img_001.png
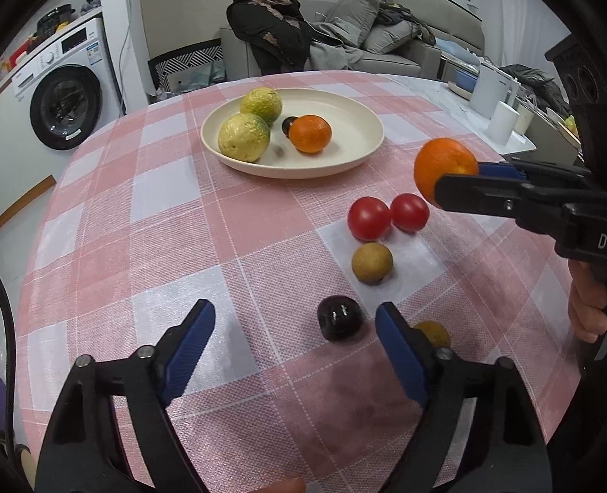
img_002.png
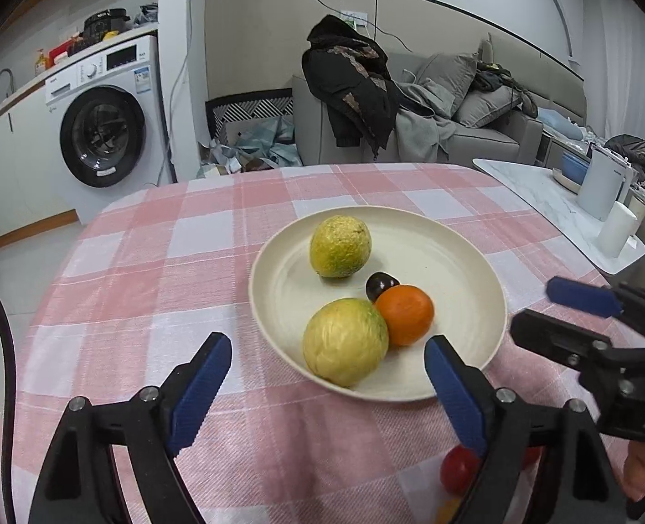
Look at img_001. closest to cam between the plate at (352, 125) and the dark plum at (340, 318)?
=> The dark plum
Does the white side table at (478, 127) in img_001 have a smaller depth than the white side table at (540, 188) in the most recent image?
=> Yes
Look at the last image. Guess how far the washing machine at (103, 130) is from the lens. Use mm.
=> ~1026 millimetres
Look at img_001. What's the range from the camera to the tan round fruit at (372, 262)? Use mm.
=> ~145 millimetres
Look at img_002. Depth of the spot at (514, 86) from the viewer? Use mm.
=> ~1104 millimetres
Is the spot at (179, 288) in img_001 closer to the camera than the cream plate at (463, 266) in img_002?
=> Yes
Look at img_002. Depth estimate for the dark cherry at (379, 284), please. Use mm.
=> ~205 millimetres
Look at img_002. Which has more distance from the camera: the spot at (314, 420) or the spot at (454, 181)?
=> The spot at (454, 181)
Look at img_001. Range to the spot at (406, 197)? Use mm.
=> ~169 millimetres
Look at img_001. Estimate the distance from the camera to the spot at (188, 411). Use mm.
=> ~106 millimetres
